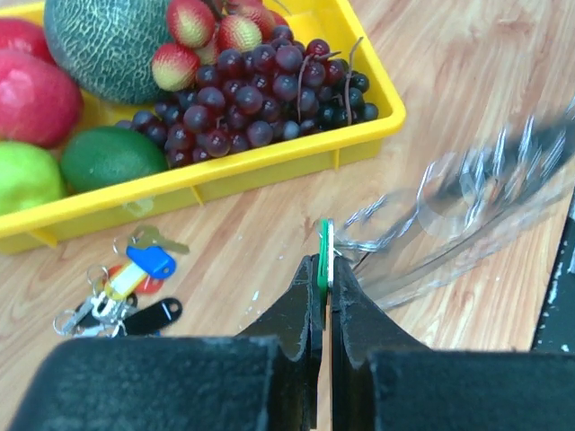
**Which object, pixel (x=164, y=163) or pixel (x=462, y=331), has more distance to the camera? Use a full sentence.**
Comparing pixel (x=164, y=163) with pixel (x=462, y=331), the object at greater depth is pixel (x=164, y=163).

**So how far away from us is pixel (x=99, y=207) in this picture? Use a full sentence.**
The camera is separated from pixel (x=99, y=207) by 304 millimetres.

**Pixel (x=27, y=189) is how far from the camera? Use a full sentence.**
The distance from the camera to pixel (x=27, y=189) is 315 millimetres.

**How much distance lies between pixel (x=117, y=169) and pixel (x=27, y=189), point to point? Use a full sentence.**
Measured in 3D, the distance from pixel (x=117, y=169) to pixel (x=27, y=189) is 67 millimetres.

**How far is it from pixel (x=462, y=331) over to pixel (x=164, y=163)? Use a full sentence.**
In the real scene, pixel (x=462, y=331) and pixel (x=164, y=163) are separated by 278 millimetres, point to point.

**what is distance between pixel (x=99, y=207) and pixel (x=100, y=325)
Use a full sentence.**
The actual distance between pixel (x=99, y=207) and pixel (x=100, y=325) is close to 93 millimetres.

